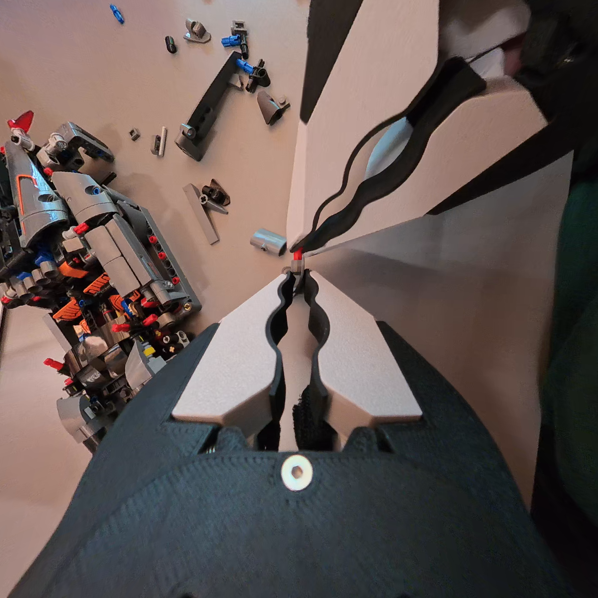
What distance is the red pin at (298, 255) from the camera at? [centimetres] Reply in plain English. The distance between the lens and the red pin at (298, 255) is 14 cm.
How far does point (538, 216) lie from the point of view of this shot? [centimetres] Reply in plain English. From the lens, point (538, 216) is about 15 cm away.
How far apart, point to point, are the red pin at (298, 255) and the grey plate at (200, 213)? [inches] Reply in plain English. A string stretched from the red pin at (298, 255) to the grey plate at (200, 213) would measure 4 in.
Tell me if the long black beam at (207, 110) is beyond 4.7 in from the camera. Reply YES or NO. YES
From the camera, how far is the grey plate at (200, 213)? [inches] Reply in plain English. From the lens, the grey plate at (200, 213) is about 8 in away.
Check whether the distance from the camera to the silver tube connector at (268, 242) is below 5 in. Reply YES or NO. NO
